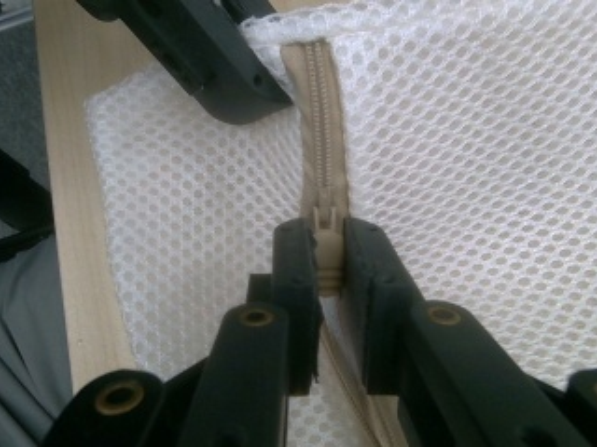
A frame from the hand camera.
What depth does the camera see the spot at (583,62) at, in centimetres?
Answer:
Approx. 12.4 cm.
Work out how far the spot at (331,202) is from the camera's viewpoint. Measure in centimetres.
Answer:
Approx. 9.9 cm.
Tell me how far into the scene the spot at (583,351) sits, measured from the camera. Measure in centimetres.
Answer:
Approx. 11.6 cm.
